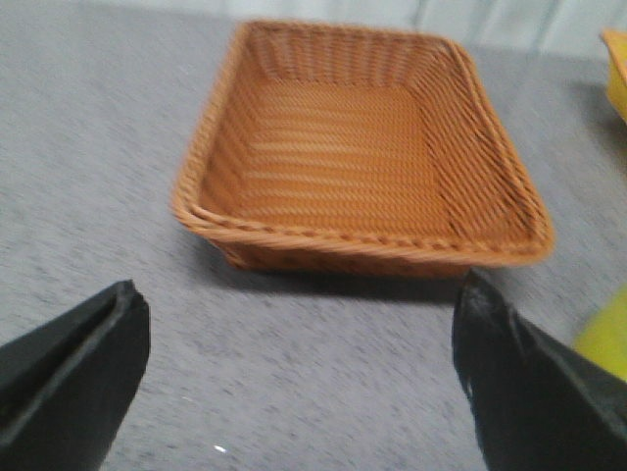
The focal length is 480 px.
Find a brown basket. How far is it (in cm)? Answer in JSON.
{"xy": [351, 149], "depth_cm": 44.6}
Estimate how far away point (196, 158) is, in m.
0.320
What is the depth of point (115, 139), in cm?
43.1
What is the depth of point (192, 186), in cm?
29.6
